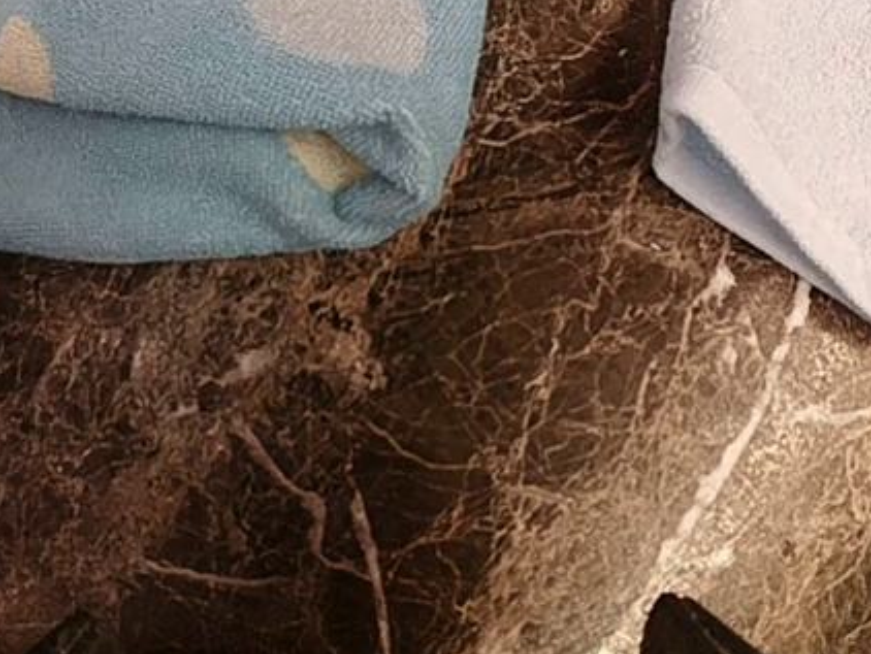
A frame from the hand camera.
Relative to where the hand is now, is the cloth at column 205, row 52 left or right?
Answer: left
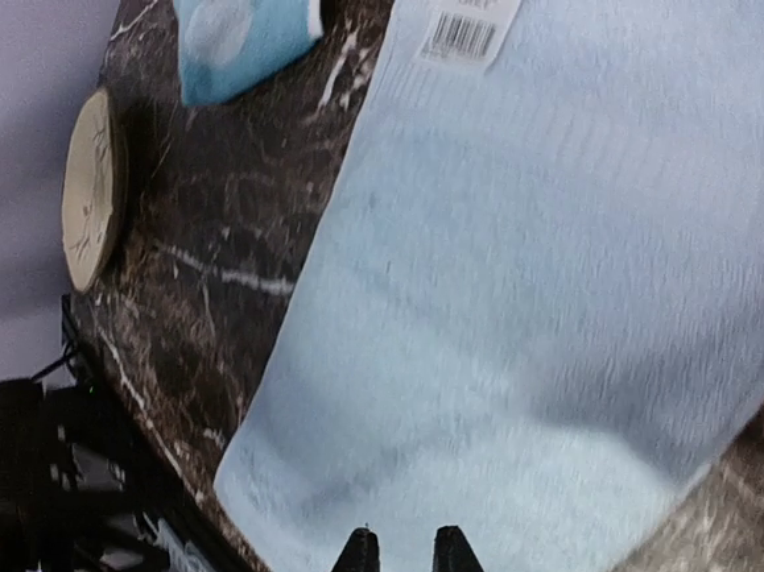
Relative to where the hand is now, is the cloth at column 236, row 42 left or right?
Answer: left
